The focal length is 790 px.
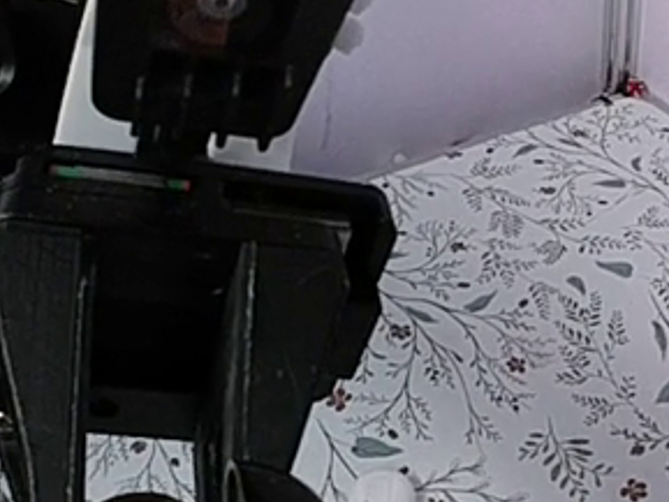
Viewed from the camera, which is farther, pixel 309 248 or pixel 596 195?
pixel 596 195

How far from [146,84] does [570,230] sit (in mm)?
565

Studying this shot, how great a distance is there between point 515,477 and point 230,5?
41.7cm

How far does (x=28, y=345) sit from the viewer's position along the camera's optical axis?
0.133 meters

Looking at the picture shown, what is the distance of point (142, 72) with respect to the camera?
125 millimetres

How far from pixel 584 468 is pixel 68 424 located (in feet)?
1.332

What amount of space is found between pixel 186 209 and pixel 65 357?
42 millimetres

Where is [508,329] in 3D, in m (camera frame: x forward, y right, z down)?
(0.566, 0.127, 0.057)

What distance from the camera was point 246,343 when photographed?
14.4cm

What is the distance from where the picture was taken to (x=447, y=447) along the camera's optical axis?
0.491 m

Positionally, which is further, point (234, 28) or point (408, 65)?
point (408, 65)

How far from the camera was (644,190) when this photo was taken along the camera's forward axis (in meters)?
0.676

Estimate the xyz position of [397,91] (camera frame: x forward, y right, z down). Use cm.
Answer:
(78.6, 6.3, -16.1)

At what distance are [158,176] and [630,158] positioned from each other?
2.090 ft

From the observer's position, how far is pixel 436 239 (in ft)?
2.156

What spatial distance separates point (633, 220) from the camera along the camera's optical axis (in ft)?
2.112

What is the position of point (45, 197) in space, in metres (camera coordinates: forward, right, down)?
(0.153, -0.059, -0.011)

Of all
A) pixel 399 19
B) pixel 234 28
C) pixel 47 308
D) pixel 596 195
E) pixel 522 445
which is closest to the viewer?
pixel 234 28

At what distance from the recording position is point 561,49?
83.5 cm

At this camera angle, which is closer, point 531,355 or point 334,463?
point 334,463

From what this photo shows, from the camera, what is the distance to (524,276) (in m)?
0.608

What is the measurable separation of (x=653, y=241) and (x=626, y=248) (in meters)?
0.027

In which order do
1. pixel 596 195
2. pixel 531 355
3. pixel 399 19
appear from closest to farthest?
pixel 531 355 < pixel 596 195 < pixel 399 19
